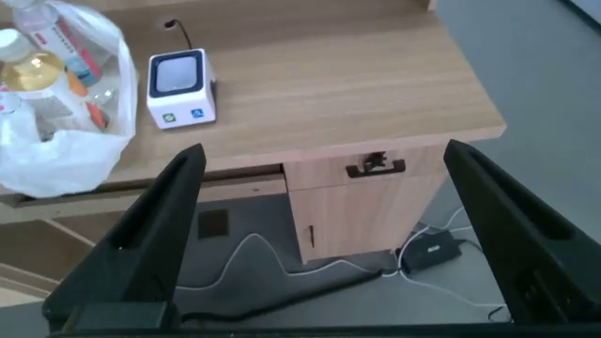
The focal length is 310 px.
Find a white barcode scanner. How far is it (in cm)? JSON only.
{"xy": [182, 83], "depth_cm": 46.3}
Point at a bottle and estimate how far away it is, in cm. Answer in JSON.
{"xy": [36, 75], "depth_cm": 38.3}
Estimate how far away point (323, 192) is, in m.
0.60
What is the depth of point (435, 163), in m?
0.56
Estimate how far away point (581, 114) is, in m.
1.46
